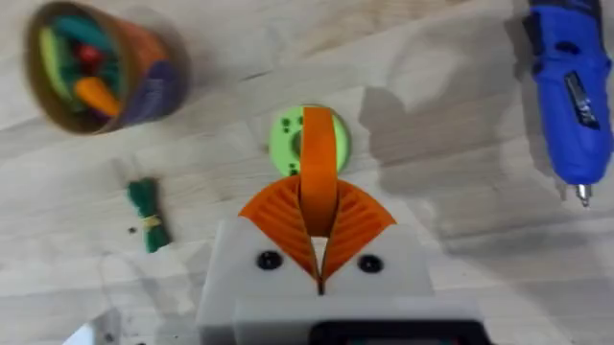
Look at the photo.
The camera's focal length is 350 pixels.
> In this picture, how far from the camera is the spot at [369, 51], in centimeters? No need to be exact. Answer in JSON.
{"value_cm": 36}
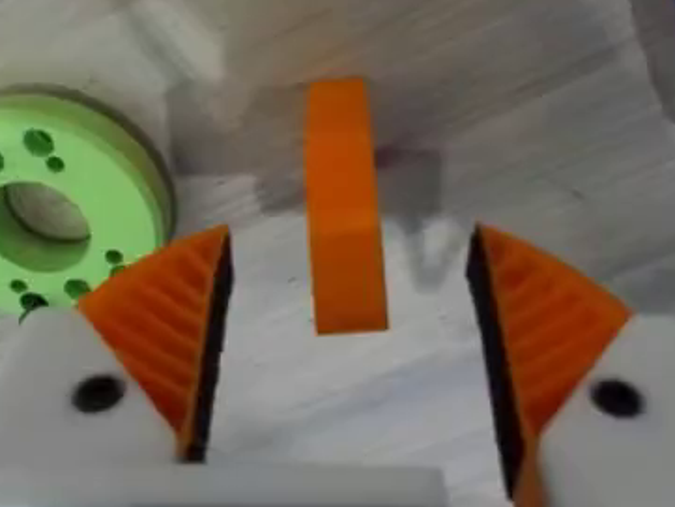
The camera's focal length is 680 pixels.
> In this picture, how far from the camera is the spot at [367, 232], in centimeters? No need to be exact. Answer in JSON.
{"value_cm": 18}
